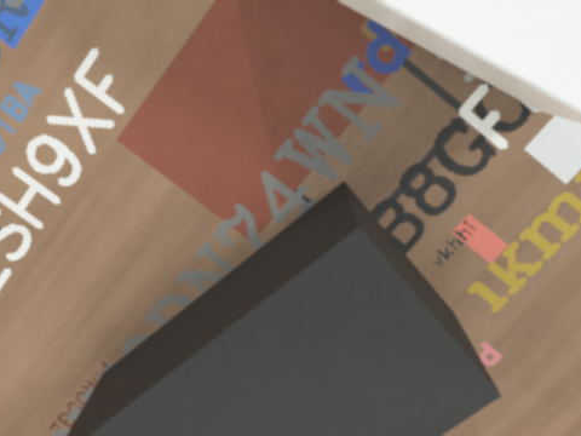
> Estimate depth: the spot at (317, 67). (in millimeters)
141 mm
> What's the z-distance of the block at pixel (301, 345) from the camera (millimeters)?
118 mm
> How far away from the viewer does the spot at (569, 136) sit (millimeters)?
145 mm
